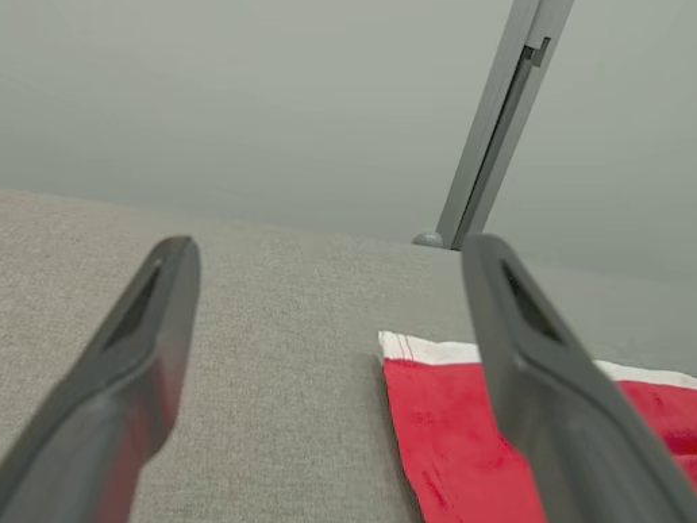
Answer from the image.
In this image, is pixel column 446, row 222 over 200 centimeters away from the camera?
No.

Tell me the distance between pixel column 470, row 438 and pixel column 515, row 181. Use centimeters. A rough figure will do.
57 centimeters.

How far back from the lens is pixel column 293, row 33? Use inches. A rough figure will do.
27 inches.

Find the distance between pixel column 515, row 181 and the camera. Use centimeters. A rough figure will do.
82 centimeters.

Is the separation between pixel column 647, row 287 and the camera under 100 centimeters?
Yes.

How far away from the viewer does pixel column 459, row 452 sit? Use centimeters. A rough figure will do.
30 centimeters.

